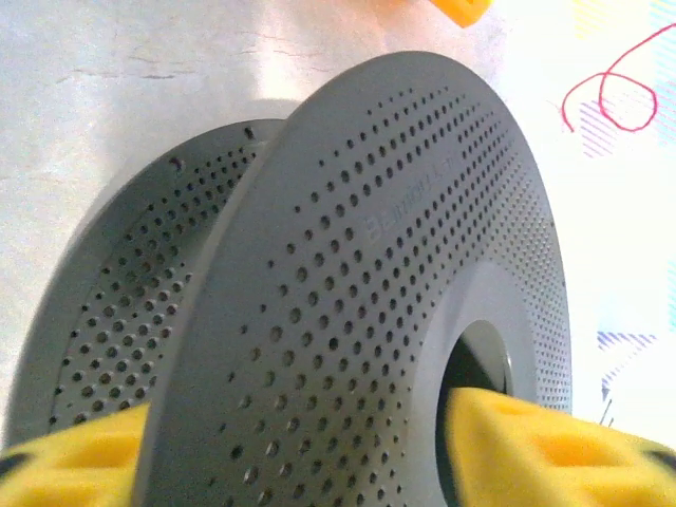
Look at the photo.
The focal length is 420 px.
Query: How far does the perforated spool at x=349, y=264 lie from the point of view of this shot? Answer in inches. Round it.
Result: 3
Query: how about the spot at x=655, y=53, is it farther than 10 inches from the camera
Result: Yes.
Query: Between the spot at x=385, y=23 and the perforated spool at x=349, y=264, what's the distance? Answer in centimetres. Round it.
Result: 18
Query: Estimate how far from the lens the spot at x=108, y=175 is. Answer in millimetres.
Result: 107
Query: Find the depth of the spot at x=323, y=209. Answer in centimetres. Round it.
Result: 7
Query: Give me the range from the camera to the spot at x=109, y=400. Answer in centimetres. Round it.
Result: 10
